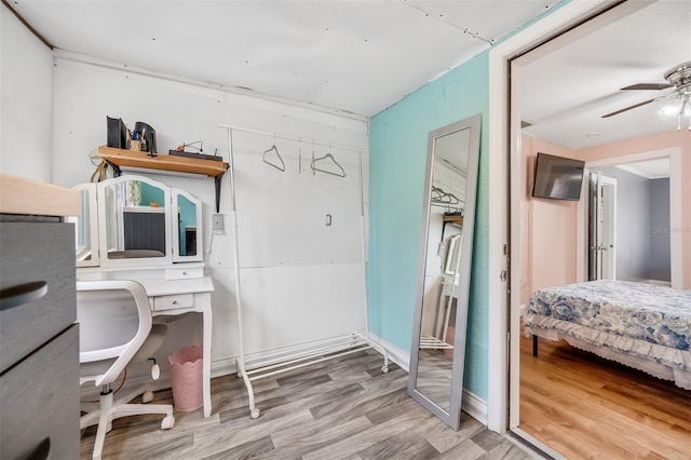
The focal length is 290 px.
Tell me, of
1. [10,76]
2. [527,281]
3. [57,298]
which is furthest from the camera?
[527,281]

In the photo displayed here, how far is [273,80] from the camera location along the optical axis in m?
2.10

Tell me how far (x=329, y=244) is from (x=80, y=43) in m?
2.10

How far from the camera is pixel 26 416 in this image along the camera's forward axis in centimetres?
45

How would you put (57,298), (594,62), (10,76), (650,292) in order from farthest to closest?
(650,292) → (594,62) → (10,76) → (57,298)

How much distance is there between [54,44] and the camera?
1705 millimetres

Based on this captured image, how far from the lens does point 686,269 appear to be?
3.09 metres

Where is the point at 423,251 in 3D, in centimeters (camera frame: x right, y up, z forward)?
(56, -15, 206)

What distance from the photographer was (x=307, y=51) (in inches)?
68.9

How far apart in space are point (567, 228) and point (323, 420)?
3.99 m

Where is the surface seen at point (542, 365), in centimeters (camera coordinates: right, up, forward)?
(170, -117, 246)

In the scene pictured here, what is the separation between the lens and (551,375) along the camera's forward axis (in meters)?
2.29

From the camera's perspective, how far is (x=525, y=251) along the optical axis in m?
3.41

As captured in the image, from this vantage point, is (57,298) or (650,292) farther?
(650,292)

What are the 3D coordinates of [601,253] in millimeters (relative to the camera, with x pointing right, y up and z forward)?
(3654, -331, 4074)

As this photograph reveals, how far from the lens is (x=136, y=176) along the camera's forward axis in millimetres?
1892

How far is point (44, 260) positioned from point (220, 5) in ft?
4.79

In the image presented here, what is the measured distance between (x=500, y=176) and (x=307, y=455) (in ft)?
5.89

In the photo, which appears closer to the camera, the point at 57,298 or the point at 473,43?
the point at 57,298

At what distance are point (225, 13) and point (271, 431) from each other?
2262mm

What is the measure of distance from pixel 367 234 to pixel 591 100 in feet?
7.40

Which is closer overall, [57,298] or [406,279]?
[57,298]

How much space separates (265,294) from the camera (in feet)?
7.77
